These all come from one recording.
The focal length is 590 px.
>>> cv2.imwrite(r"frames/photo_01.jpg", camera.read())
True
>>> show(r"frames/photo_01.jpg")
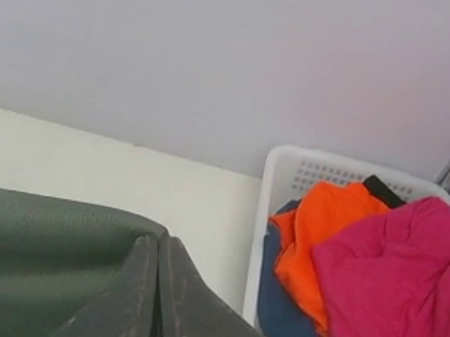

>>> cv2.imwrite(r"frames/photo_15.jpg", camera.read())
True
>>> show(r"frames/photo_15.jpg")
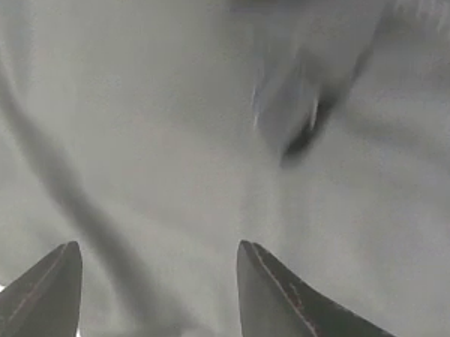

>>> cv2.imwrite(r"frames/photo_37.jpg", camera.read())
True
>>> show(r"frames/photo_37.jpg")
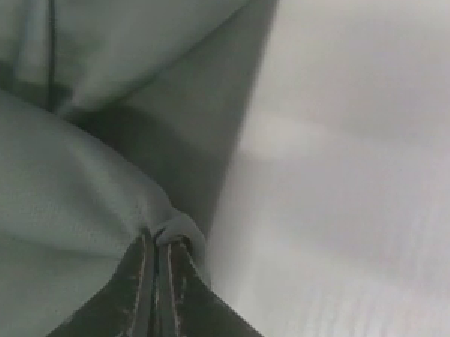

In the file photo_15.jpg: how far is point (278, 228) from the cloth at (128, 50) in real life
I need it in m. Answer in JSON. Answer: {"result_m": 0.08}
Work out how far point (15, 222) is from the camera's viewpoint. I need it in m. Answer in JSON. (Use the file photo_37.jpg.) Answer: {"result_m": 0.18}
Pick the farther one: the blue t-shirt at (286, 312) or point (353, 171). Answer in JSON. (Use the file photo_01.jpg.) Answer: {"result": "point (353, 171)"}
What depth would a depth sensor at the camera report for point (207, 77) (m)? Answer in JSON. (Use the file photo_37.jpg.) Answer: {"result_m": 0.18}
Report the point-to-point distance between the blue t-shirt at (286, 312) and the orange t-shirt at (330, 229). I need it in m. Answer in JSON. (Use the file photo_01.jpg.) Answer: {"result_m": 0.13}
